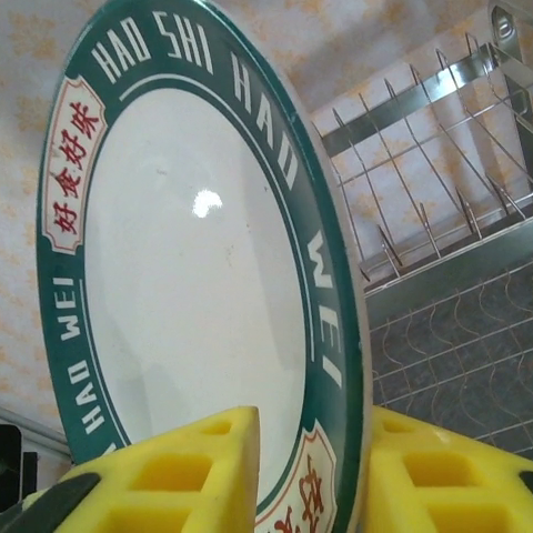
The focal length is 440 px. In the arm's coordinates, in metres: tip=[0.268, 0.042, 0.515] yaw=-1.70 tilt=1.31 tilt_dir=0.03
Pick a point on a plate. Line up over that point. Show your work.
Plate: pixel (201, 294)
Spot straight below the gripper: (307, 426)
Offset right in the image ≈ -0.038 m
Offset up in the image ≈ 0.054 m
Image right, in the arm's axes = (cos(yaw), sin(yaw)) = (cos(-1.70), sin(-1.70)) = (-0.129, -0.992)
Image up, in the arm's axes = (-sin(yaw), cos(yaw)) = (0.992, -0.129)
Move = offset right * image right + offset up * image up = -0.038 * (-0.129, -0.992) + 0.054 * (0.992, -0.129) = (0.058, 0.031) m
New position = tip + move = (0.268, 0.042) + (0.058, 0.031) = (0.326, 0.073) m
Distance to move = sqrt(0.058^2 + 0.031^2) = 0.066 m
Lined up to begin with (within 0.02 m)? 0.066 >= 0.02, so no
